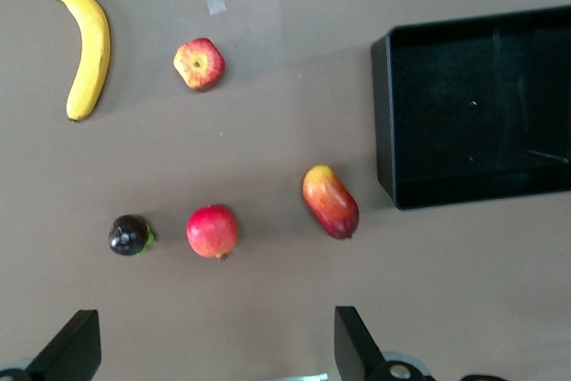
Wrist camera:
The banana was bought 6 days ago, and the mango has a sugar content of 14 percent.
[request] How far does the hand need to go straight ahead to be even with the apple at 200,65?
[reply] 0.39 m.
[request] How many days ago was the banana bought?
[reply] The banana was bought 6 days ago.
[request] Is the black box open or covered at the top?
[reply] Open at the top
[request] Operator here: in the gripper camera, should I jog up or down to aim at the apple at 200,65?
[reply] Up.
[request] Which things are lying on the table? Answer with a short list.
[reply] Banana, apple, mango, pomegranate, mangosteen-like dark fruit, black box
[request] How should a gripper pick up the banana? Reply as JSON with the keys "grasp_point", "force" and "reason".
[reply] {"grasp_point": "across the middle of the curve", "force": "gentle", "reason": "it bruises easily"}
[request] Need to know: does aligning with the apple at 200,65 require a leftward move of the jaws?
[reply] Yes.
